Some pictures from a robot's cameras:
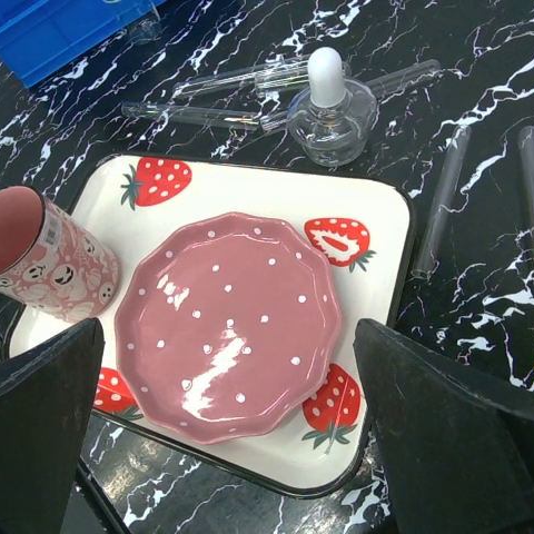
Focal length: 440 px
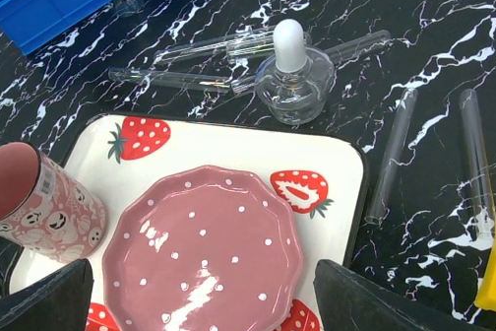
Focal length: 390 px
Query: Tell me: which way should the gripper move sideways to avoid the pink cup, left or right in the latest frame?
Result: right
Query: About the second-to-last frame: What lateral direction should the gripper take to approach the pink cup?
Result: left
